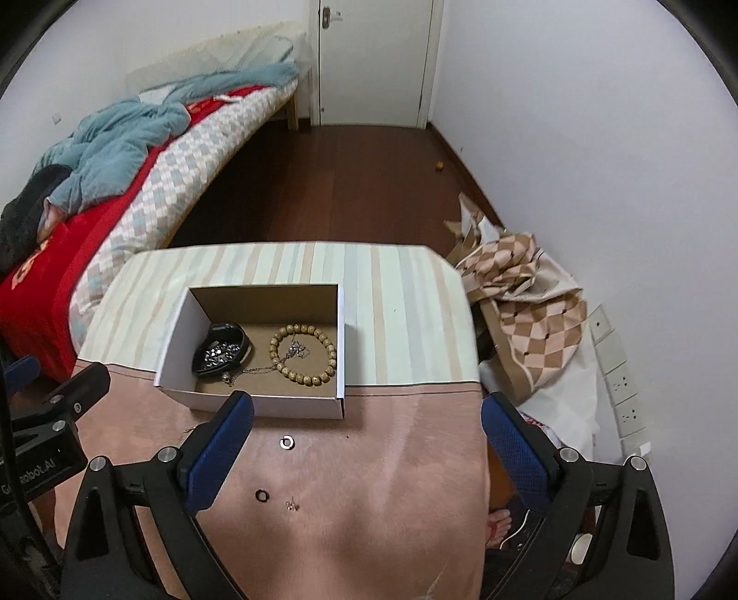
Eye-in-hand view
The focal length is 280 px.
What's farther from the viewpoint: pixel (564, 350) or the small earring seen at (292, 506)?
Pixel (564, 350) is farther.
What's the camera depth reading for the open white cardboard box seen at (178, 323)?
24.4 cm from the camera.
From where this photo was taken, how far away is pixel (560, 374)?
Roughly 58.8 cm.
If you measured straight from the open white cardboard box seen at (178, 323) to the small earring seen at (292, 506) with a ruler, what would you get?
Approximately 21.1 cm.
